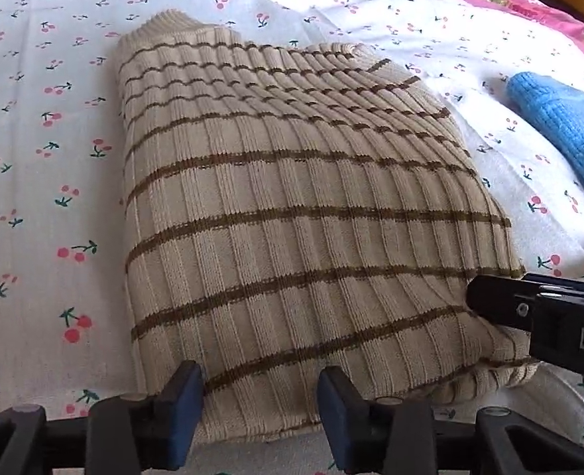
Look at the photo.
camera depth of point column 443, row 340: 7 in
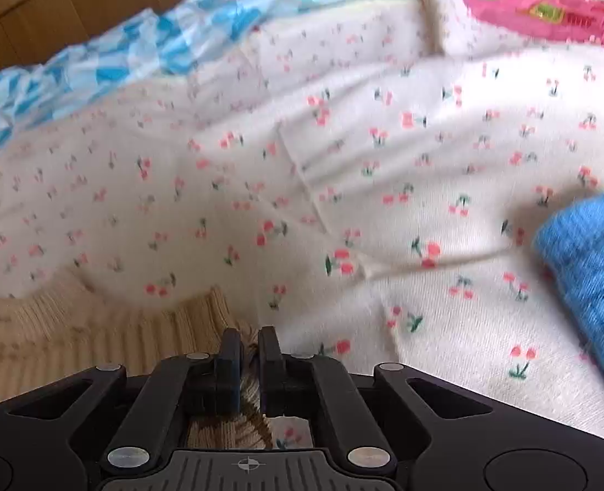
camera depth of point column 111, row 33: 34 in
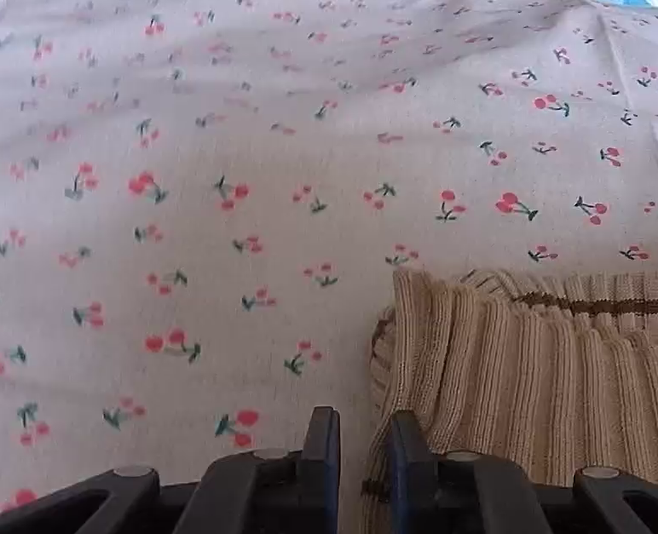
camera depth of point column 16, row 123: 12 in
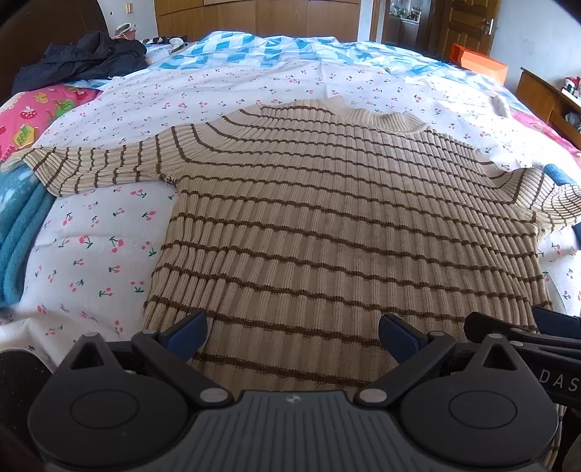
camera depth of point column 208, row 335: 6 in
